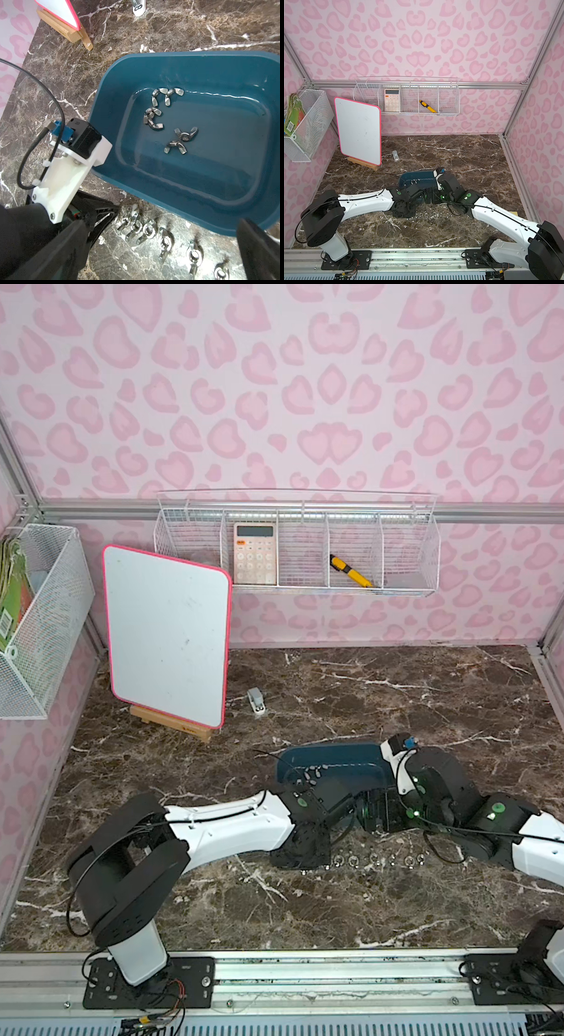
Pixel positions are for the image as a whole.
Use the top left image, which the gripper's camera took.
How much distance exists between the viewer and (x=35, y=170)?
15.70 inches

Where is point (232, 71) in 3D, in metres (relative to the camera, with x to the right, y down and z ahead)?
(0.108, -0.073, 0.169)

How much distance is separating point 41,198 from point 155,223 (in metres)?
0.145

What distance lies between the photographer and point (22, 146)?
451 mm

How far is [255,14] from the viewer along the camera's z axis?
0.211 m

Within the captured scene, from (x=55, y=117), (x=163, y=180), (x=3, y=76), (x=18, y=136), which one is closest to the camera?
(x=163, y=180)

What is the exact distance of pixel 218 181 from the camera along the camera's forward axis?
0.191 metres

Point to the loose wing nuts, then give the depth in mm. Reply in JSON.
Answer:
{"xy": [185, 133], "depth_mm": 222}

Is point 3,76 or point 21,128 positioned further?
point 3,76

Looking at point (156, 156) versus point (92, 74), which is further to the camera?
point (92, 74)

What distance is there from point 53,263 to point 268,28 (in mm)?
317

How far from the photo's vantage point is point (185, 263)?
0.195 metres

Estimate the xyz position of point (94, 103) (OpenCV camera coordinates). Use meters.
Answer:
(-0.064, -0.049, 0.239)

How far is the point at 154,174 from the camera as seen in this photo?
0.777ft

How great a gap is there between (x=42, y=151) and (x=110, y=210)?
0.264 meters

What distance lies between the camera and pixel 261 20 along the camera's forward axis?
20.5 cm

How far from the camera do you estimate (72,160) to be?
0.178 metres

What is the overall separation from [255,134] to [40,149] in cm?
44.2
